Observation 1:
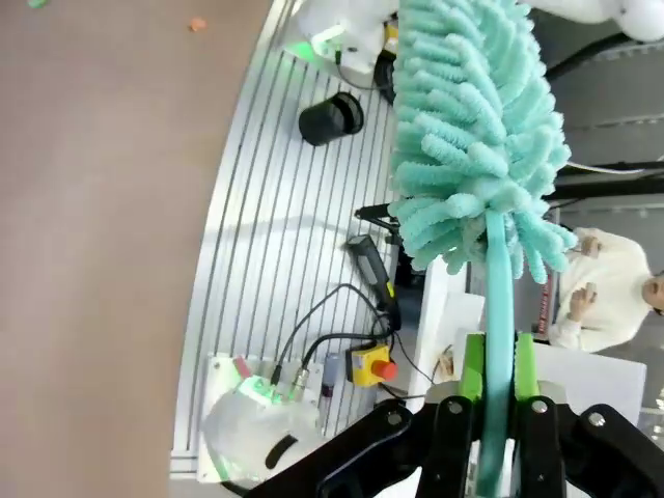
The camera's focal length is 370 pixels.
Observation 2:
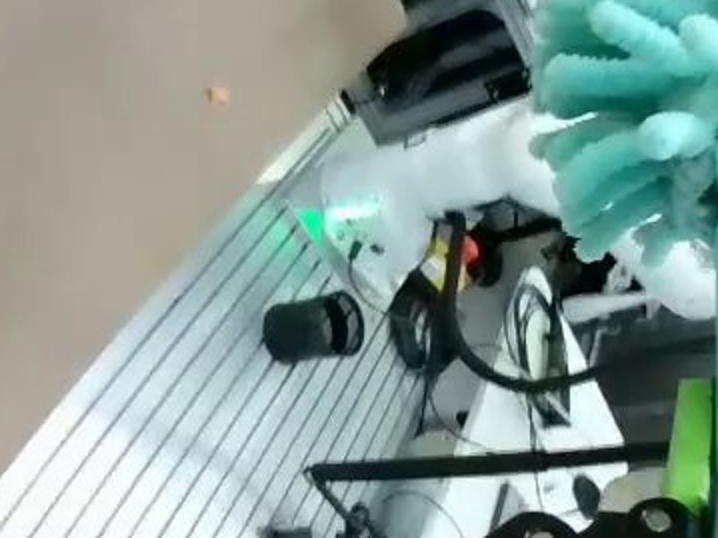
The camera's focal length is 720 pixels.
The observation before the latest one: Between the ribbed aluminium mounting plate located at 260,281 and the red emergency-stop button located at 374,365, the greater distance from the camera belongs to the red emergency-stop button.
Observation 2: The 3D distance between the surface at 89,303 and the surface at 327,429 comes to 12.9 inches.
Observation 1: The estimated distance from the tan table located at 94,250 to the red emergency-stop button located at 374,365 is 17.9 inches.
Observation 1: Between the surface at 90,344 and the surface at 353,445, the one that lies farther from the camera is the surface at 90,344.
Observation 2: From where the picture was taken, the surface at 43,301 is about 22.9 inches away.
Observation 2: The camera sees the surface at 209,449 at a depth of 26.7 inches.
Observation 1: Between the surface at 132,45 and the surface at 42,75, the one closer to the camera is the surface at 42,75.
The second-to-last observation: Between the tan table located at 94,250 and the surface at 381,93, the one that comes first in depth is the tan table located at 94,250.
